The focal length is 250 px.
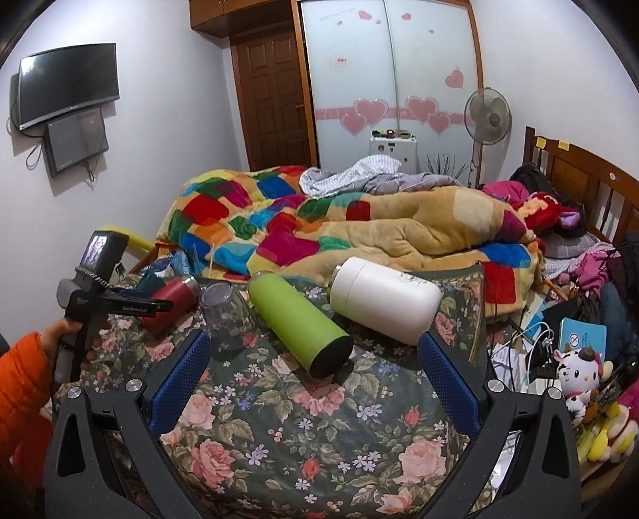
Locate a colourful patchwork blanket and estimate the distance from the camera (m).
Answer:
(319, 223), 0.781 m

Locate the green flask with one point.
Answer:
(300, 319)

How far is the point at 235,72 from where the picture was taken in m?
2.151

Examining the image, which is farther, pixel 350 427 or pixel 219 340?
pixel 219 340

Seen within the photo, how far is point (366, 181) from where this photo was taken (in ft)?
2.722

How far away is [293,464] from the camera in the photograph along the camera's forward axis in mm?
202

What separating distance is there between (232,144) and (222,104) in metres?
0.518

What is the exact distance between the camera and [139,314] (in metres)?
0.255

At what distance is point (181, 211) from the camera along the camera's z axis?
82.1cm

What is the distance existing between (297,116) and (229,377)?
2.800 m

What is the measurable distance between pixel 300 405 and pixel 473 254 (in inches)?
21.89

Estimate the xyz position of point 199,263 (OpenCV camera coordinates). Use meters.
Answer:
(-0.335, -0.001, 0.691)

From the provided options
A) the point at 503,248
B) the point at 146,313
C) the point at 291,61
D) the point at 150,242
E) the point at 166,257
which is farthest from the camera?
the point at 291,61

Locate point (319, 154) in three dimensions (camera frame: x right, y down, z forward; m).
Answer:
(0.073, -0.994, 2.087)

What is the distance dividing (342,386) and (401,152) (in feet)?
5.802

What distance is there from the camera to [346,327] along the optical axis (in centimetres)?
34.4

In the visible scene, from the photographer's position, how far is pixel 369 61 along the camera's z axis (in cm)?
150.1

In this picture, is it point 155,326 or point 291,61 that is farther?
point 291,61

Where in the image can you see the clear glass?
(224, 315)

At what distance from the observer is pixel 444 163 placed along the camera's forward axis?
72.72 inches
